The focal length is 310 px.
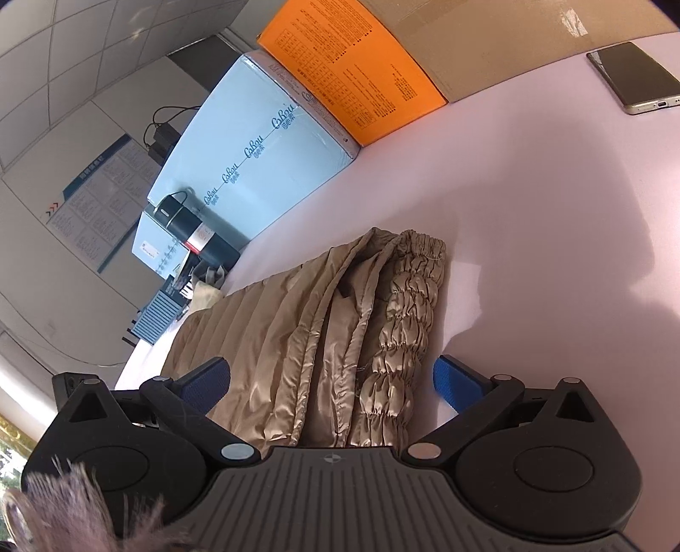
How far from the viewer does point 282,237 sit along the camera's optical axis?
0.535 metres

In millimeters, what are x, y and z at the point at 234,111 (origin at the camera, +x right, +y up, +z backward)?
(-172, 310, -493)

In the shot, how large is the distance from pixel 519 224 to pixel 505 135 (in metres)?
0.129

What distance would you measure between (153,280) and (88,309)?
63.1 cm

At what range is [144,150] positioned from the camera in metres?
2.472

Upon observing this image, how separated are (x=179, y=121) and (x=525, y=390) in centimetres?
358.5

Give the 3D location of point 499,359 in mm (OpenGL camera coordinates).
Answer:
(77, -34, -127)

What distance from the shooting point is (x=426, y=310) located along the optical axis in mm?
149

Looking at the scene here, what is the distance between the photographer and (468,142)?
0.277 meters

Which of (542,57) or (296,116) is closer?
(542,57)

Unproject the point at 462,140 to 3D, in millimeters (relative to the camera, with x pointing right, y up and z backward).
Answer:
(140, 151, -289)

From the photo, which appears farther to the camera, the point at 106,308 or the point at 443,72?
the point at 106,308

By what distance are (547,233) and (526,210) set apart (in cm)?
2.9

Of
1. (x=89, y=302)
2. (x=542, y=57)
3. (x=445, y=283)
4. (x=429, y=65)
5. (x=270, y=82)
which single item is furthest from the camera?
(x=89, y=302)

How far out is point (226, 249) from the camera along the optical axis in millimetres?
685

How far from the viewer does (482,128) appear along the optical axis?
275 millimetres

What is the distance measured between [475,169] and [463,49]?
0.698ft

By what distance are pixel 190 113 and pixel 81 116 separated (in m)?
1.239

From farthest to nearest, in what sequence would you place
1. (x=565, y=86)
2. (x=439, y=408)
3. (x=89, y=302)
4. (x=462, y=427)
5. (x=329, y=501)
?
(x=89, y=302) → (x=565, y=86) → (x=439, y=408) → (x=462, y=427) → (x=329, y=501)

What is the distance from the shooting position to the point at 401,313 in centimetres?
14.5

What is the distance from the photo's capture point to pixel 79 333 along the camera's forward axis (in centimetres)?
184.6

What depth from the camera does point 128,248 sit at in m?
2.267

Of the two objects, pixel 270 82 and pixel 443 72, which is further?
pixel 270 82
